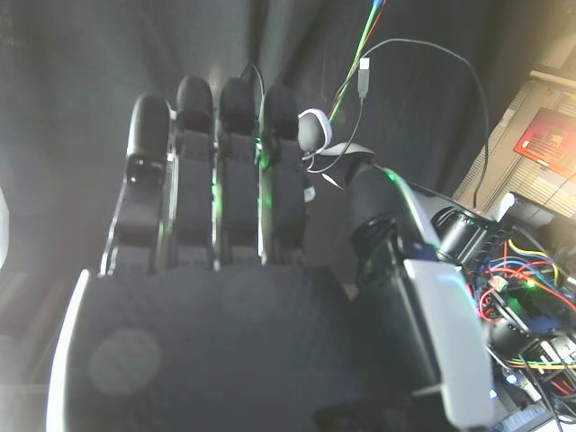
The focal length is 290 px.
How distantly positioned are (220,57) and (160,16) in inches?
5.58

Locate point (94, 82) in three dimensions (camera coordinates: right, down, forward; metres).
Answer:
(-0.432, -0.333, 0.611)

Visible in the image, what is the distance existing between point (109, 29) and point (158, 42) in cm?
9.8

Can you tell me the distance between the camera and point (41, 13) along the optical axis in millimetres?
511

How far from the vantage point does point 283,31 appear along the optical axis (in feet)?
2.109

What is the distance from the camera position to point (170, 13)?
57.9 cm

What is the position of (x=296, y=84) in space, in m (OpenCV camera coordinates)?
(0.018, -0.378, 0.725)

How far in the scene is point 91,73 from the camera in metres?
0.599

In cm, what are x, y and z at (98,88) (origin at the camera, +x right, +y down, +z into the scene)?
(-43.0, -32.3, 62.1)

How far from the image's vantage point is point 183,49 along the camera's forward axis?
2.066ft

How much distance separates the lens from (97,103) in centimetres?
63.7

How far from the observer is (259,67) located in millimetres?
683

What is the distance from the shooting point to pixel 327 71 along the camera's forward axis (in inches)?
28.36

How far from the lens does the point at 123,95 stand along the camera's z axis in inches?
25.52
